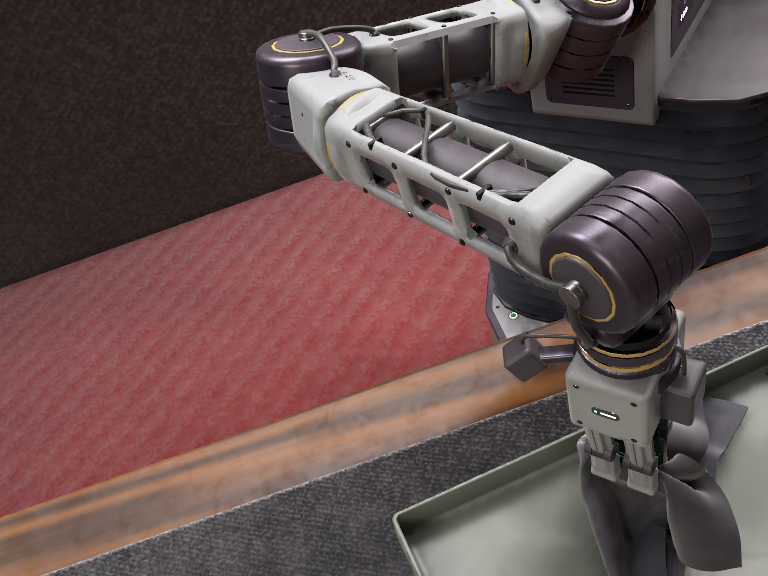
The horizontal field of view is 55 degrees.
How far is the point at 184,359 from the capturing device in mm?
2069

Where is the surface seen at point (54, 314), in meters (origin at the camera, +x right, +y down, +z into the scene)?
(-1.064, 0.086, 2.368)

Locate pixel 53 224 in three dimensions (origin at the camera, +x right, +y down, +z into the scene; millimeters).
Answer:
(-1097, -211, 2433)

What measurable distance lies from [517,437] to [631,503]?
18.3cm

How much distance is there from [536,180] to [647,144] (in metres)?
0.685

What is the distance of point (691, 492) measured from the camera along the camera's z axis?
567 mm

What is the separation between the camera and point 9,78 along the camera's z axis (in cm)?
209.6

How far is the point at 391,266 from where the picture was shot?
2.119 metres

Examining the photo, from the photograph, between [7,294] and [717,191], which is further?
[7,294]

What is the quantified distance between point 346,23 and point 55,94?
884 millimetres

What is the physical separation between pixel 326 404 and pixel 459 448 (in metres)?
0.198

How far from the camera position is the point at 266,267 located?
2260 millimetres

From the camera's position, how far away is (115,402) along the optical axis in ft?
6.625

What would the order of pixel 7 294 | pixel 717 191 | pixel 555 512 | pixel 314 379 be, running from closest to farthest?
pixel 555 512, pixel 717 191, pixel 314 379, pixel 7 294

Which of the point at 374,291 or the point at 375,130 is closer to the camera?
the point at 375,130

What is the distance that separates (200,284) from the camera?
228.4 cm

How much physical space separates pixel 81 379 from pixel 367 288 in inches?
34.22

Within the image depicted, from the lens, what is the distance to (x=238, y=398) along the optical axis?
1.915 meters

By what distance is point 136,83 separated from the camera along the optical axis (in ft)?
7.176

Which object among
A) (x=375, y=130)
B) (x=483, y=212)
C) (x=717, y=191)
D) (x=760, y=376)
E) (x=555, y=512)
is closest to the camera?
(x=483, y=212)

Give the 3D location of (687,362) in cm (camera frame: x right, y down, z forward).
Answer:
(20.2, 5.0, 48.7)

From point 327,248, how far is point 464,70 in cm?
148.9

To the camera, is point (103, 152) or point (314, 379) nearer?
point (314, 379)
